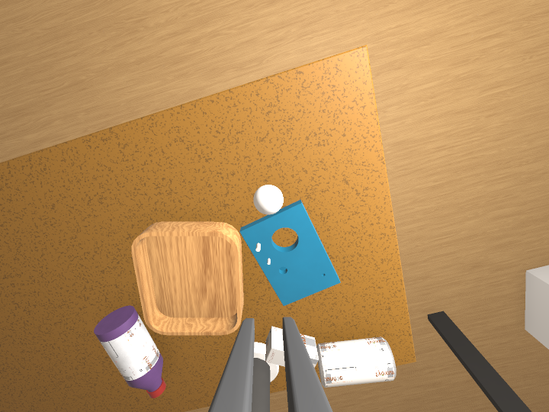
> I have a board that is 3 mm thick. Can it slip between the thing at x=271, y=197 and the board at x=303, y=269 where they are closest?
Yes.
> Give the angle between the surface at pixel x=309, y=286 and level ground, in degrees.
0
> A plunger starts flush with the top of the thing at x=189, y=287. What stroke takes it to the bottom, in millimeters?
33
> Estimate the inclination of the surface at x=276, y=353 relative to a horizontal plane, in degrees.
1
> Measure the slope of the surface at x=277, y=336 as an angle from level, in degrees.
90
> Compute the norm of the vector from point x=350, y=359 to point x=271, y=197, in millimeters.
305
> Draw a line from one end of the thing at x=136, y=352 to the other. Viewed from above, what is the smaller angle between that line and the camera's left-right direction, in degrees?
74
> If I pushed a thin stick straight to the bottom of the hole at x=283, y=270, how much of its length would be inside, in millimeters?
11
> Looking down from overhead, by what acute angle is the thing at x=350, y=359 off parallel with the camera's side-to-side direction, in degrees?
8
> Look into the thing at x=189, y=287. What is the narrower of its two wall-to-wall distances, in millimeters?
143
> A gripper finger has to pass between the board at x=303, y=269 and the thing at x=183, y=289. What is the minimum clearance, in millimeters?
7
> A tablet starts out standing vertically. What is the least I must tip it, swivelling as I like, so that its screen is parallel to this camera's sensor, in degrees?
71
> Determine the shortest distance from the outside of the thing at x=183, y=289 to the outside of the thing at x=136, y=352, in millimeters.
20
